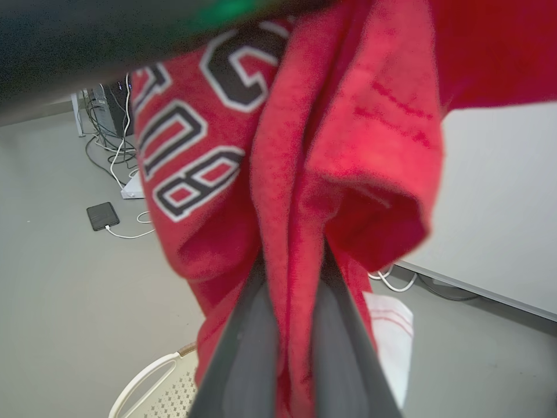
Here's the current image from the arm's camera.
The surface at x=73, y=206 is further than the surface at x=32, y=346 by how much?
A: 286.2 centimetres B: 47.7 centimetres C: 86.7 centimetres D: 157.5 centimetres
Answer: B
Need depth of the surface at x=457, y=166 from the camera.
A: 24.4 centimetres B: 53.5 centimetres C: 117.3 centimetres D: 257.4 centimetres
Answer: B
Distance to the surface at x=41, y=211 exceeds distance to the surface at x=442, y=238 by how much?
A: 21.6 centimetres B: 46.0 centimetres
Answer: B
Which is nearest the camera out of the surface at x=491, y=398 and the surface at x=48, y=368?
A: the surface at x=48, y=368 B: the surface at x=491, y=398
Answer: B
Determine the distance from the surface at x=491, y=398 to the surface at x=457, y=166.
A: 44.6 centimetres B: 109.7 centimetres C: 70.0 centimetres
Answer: A
